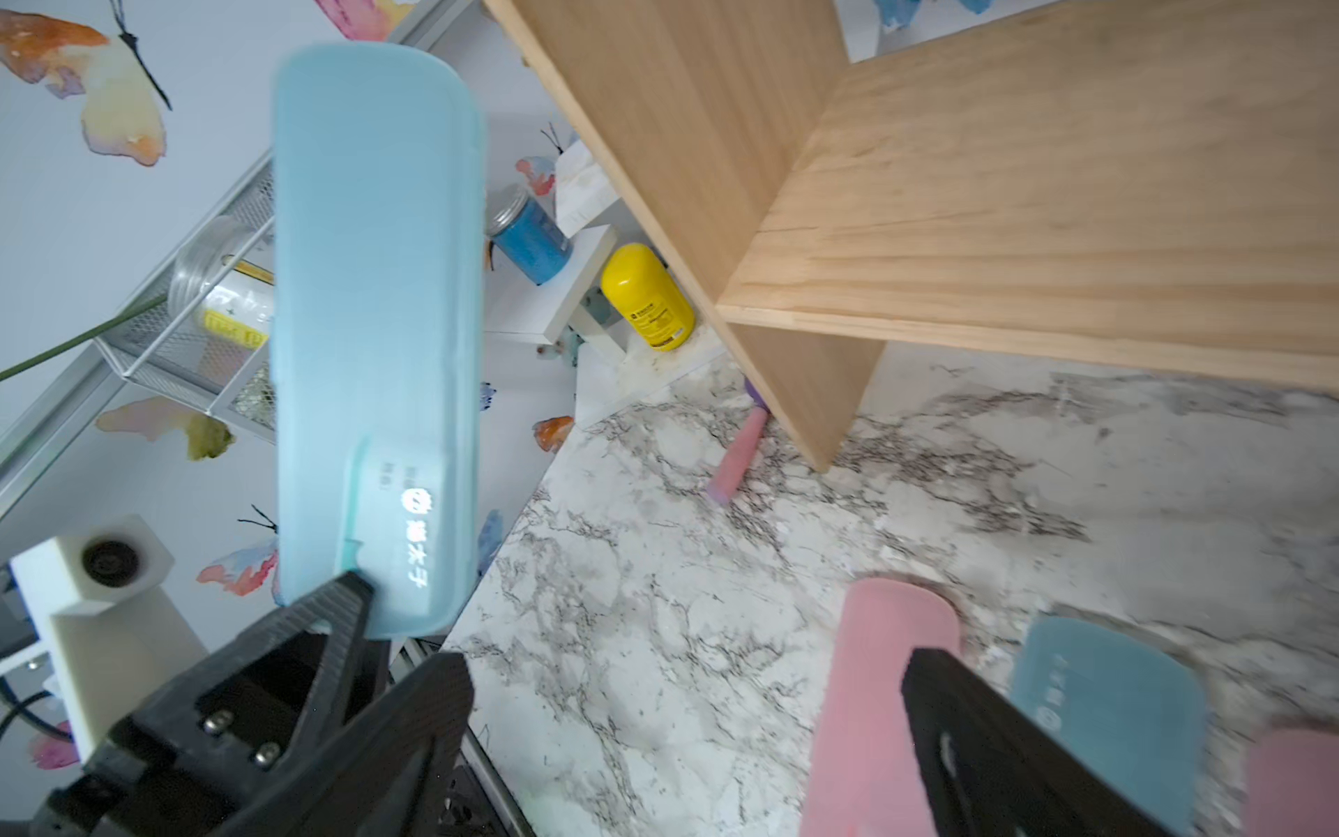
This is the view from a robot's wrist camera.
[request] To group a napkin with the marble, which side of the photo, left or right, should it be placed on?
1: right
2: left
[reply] 1: right
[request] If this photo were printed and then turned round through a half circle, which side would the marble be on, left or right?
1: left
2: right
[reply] 1: left
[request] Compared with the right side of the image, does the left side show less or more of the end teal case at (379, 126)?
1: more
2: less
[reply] 1: more
